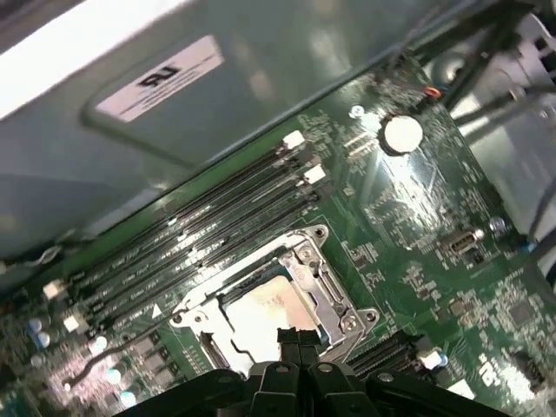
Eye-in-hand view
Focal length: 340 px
Query: Distance of the round silver coin battery at (403, 132) from the lens? Report lengths in inches. No need to be exact.
Result: 7 inches
Query: Estimate depth: the cpu at (261, 313). Report lengths in inches. No need to be exact.
Result: 7 inches
Query: Estimate the real-world distance between the point at (295, 293) and the round silver coin battery at (403, 132). Report lengths in inches. No need to be exact.
Result: 4 inches
